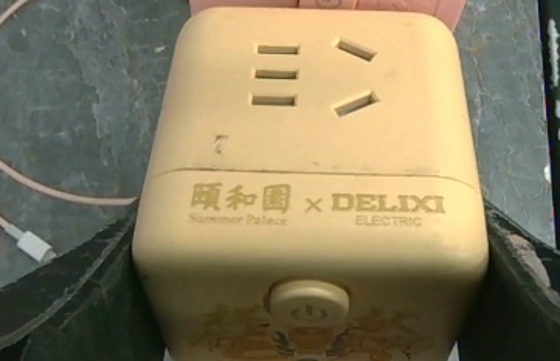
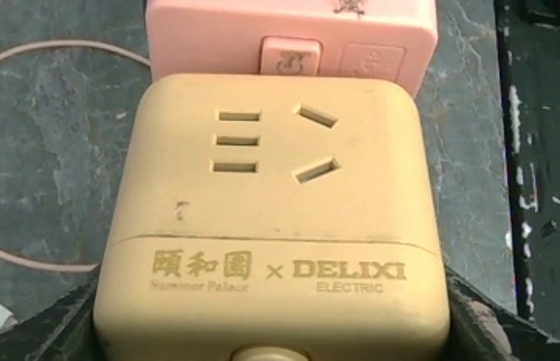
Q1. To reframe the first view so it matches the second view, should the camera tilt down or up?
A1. Up

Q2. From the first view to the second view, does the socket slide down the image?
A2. Yes

